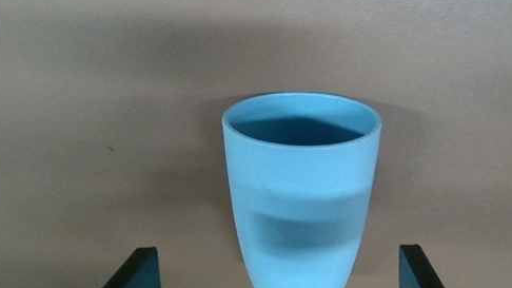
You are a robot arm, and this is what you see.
sideways and up-down gripper shift to the cup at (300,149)	1cm right, 4cm up
depth at the cup	19cm
